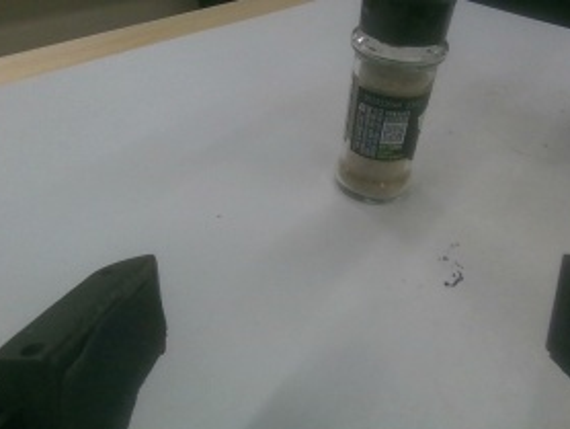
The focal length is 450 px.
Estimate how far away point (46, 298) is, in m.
0.18
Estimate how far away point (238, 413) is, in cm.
14.9
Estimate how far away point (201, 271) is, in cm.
19.2
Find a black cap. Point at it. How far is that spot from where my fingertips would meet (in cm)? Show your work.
Where the fingertips would meet: at (347, 276), depth ≈ 11.4 cm
Black cap: at (406, 23), depth ≈ 17.1 cm
Ahead = object depth - fingertip depth = 17.1 - 11.4 = 5.7 cm
Right of the fingertips ≈ 2.8 cm
Down from the fingertips ≈ -9.3 cm
Straight-line distance = sqrt(ahead^2 + right^2 + down^2) = sqrt(5.7^2 + 2.8^2 + (-9.3)^2) = 11.3 cm
